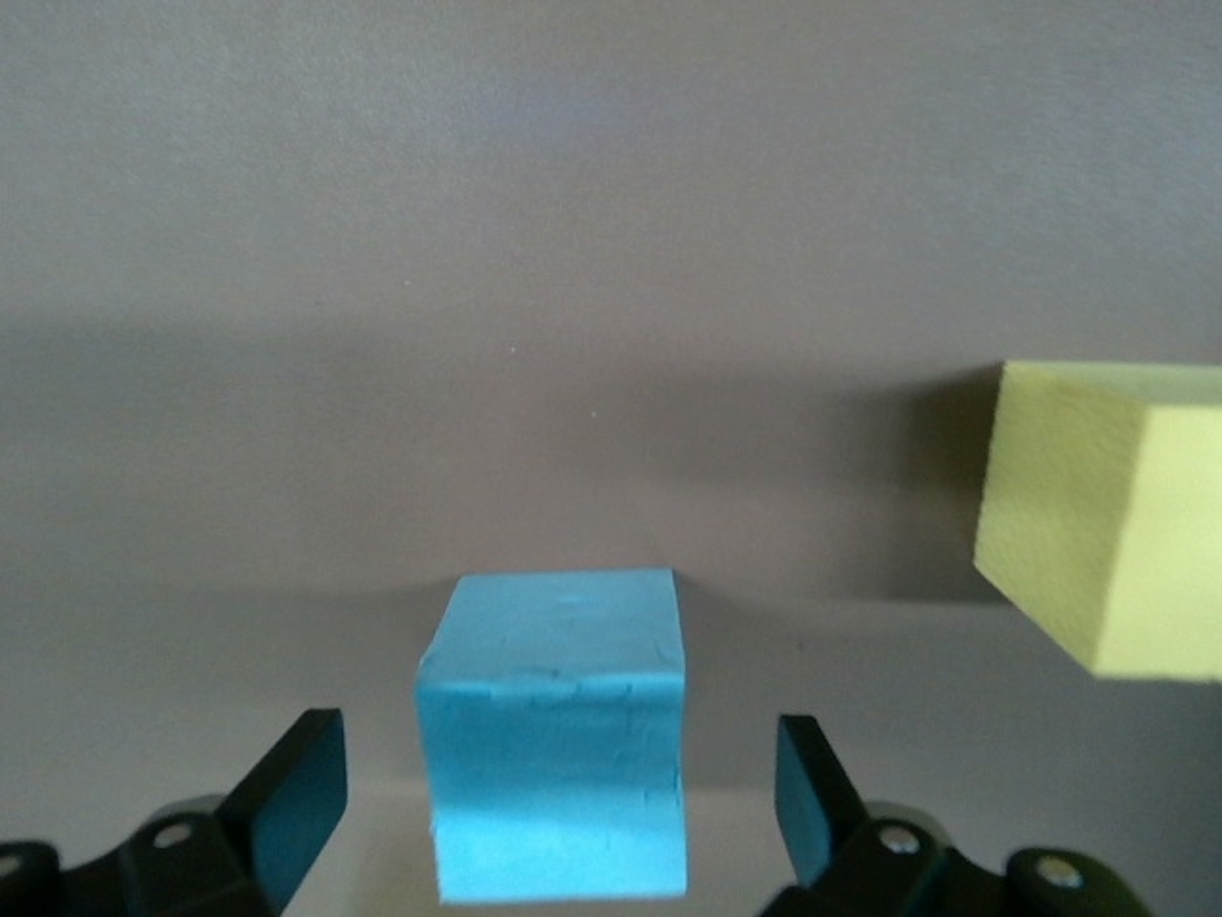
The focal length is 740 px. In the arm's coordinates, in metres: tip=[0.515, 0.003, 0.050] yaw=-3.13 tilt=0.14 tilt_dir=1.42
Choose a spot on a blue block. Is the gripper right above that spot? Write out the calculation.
Blue block: at (548, 679)
Spot straight below the gripper: (567, 726)
Offset right in the image: about -0.004 m
Offset up in the image: about 0.010 m
Image right, in the arm's axes = (cos(yaw), sin(yaw)) = (cos(-3.13), sin(-3.13)) = (-1.000, -0.012)
Image up, in the arm's axes = (-sin(yaw), cos(yaw)) = (0.012, -1.000)
Move = offset right * image right + offset up * image up = -0.004 * (-1.000, -0.012) + 0.010 * (0.012, -1.000) = (0.004, -0.010) m
New position = tip + move = (0.515, 0.003) + (0.004, -0.010) = (0.519, -0.007) m
Length of the move = sqrt(0.004^2 + (-0.010)^2) = 0.011 m
Lined up (within 0.02 m)? 0.011 < 0.02, so yes
